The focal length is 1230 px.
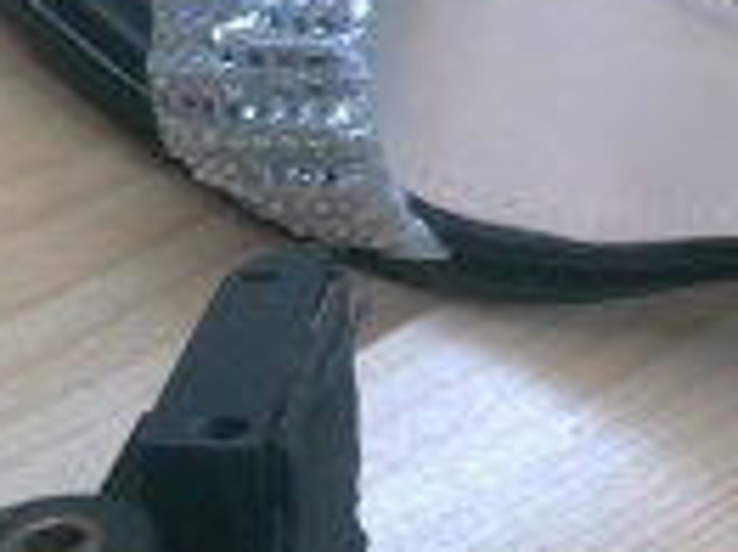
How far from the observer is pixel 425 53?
0.639 ft

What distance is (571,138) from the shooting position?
193 millimetres

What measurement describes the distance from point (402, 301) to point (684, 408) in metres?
0.046

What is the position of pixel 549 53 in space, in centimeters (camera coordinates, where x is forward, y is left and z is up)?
(20.1, -3.0, 3.6)

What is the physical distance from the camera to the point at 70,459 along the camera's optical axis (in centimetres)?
16.2

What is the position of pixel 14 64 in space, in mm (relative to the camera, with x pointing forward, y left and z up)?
(196, 54, 32)

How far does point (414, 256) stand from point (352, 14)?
38 millimetres

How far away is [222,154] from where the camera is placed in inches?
6.69

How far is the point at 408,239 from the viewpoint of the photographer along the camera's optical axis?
0.175m

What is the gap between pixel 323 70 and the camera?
15.8cm

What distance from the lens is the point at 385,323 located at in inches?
7.18

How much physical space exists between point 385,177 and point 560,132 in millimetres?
41

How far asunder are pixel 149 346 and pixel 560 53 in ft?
0.270

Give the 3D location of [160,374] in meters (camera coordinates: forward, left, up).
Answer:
(0.171, 0.028, -0.014)

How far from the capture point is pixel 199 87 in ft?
0.541

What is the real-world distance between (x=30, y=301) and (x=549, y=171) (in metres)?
0.078

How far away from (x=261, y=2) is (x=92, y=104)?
0.045 meters

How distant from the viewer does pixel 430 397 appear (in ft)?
0.580
